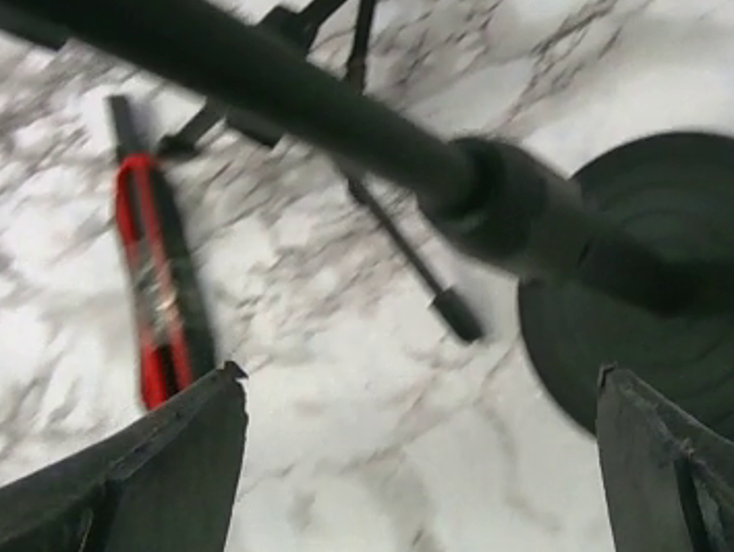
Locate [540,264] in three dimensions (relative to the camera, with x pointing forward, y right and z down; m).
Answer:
(0.158, 0.034, -0.002)

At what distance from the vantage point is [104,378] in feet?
1.404

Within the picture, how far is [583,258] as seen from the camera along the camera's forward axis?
0.551ft

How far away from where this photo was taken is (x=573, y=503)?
0.904 ft

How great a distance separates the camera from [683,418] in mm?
113

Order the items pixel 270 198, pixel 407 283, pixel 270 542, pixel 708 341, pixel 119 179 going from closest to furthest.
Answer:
pixel 708 341
pixel 407 283
pixel 270 542
pixel 270 198
pixel 119 179

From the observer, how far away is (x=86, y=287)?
44.8 centimetres

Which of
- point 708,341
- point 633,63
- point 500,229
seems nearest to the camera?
point 500,229

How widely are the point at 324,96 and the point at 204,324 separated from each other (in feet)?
0.937

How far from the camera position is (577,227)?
0.520ft

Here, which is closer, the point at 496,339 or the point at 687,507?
the point at 687,507

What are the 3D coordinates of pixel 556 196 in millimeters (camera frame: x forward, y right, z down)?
(150, 36, -15)

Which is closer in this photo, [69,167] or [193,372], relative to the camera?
[193,372]

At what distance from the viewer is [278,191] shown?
1.239 ft

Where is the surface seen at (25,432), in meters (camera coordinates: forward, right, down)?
(0.460, -0.184, 0.085)

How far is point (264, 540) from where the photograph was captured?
0.353 metres

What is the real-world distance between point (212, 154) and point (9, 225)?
0.542 feet

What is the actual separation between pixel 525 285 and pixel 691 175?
0.227 feet

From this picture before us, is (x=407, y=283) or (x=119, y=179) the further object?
(x=119, y=179)

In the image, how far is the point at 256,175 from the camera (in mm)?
387

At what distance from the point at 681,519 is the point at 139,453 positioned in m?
0.068

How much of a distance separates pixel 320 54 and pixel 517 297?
0.513ft

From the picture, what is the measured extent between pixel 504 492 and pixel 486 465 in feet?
0.040
